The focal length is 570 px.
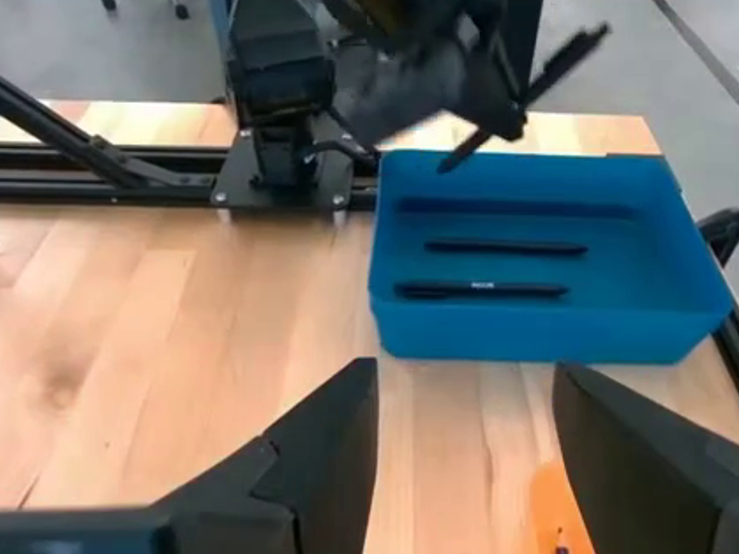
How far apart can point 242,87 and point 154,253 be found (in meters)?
0.165

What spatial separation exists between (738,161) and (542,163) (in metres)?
1.991

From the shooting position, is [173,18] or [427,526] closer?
[427,526]

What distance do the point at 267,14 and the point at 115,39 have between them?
2.609 m

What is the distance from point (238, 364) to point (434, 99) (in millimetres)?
263

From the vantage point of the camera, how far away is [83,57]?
2.565 m

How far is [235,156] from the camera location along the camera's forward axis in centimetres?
56.9

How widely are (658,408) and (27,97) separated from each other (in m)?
0.556

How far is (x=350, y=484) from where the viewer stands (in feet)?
0.265

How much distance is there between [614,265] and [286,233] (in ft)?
0.971

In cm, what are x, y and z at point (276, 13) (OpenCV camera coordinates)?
(-7.0, -20.1, 44.9)

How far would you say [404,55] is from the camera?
0.273 m

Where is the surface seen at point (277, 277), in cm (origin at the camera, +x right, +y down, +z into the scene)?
(-7.6, 0.1, 49.4)

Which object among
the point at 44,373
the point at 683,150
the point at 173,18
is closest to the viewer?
the point at 44,373

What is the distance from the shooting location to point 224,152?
592mm

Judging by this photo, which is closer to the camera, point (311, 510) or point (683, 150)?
point (311, 510)

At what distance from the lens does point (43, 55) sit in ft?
8.464

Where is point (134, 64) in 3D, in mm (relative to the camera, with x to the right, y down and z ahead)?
(-977, -891, 2511)

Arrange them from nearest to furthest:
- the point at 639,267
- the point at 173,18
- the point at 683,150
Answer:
the point at 639,267 < the point at 683,150 < the point at 173,18

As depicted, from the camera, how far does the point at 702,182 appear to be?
194.5 cm

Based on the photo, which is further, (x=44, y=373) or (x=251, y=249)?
(x=251, y=249)

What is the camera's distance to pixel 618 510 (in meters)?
0.079

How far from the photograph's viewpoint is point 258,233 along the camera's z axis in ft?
1.750
